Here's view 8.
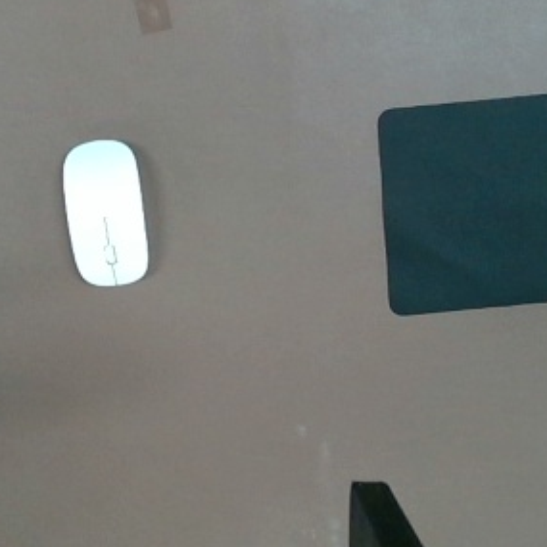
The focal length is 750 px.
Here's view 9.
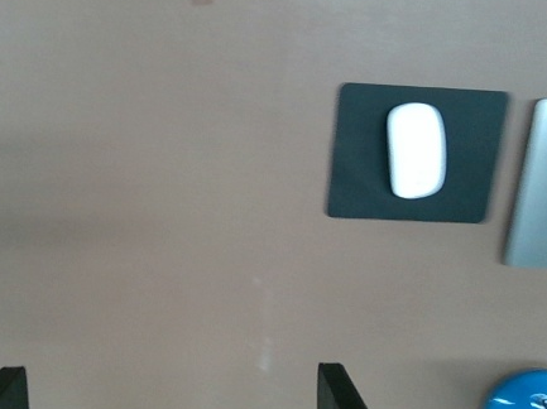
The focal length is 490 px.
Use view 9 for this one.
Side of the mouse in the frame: right.
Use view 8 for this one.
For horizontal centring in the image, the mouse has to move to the right.
